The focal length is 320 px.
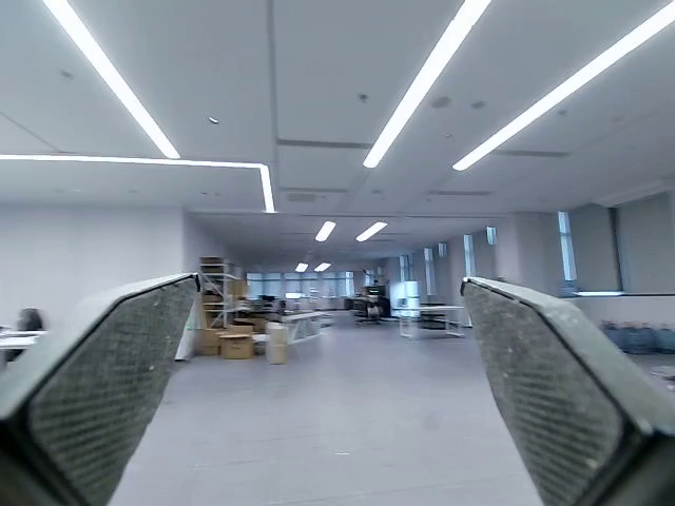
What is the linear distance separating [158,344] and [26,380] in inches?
1.22

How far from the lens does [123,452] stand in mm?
62

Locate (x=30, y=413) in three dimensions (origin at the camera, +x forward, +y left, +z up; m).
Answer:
(0.043, 0.042, -0.020)

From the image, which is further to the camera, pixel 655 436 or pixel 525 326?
pixel 525 326

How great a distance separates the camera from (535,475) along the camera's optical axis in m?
0.061

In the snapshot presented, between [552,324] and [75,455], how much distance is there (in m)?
0.084

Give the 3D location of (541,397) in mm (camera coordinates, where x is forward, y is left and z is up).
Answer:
(60, -38, -24)

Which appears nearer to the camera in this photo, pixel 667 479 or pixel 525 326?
pixel 667 479

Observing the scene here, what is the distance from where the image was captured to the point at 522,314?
67mm

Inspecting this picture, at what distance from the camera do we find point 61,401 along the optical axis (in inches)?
1.87

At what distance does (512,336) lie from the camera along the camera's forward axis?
0.228 ft

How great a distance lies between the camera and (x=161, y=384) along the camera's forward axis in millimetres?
80

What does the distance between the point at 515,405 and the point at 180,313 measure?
0.085 m

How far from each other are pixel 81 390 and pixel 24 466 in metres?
0.012

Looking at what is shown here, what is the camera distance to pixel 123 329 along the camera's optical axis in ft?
0.210

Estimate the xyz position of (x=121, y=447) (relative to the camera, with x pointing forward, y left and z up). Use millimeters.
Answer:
(62, 42, -34)

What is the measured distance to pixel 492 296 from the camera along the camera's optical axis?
0.255 feet

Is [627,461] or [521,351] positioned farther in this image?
[521,351]

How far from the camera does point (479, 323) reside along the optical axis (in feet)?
0.274

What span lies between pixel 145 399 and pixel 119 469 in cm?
1.4
